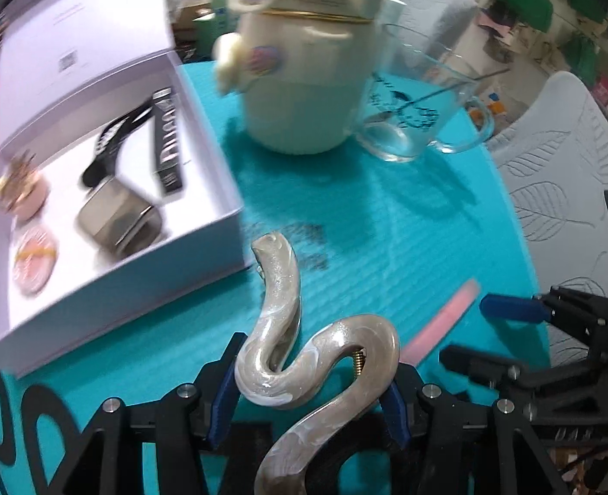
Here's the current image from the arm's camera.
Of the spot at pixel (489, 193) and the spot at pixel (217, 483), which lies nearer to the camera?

The spot at pixel (217, 483)

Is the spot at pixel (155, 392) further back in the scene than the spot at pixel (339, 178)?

No

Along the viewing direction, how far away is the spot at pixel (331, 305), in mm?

160 mm

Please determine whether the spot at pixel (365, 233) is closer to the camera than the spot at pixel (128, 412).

No

